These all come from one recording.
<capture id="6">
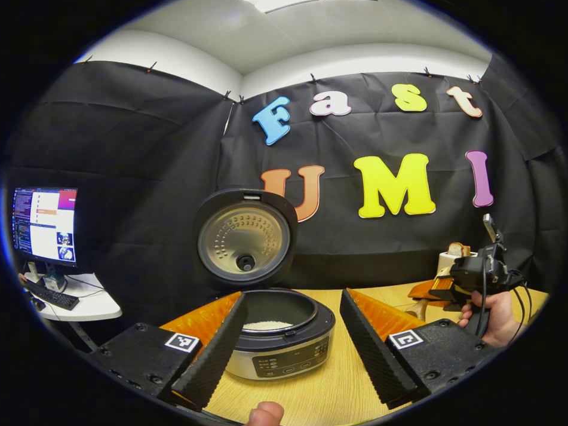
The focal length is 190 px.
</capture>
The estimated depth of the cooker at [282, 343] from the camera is 183 mm.
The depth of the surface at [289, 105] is 930 mm.
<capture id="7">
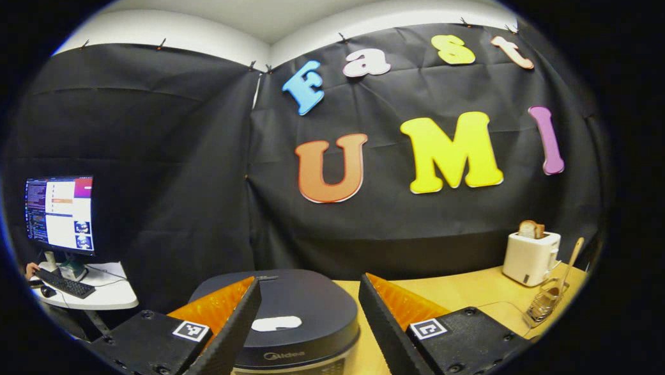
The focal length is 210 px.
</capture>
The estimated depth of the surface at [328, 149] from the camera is 811 mm.
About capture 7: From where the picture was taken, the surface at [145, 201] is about 594 mm away.
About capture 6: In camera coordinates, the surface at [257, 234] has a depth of 383 mm.
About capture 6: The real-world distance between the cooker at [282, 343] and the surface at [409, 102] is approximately 1086 mm.
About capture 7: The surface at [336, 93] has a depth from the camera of 824 mm.
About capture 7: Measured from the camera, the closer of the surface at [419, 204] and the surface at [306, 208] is the surface at [419, 204].
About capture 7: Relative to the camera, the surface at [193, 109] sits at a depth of 752 mm.
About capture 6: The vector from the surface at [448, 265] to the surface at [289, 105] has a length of 1167 mm.
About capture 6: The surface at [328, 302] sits 588 mm from the camera.
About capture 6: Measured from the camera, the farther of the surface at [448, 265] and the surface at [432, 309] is the surface at [448, 265].
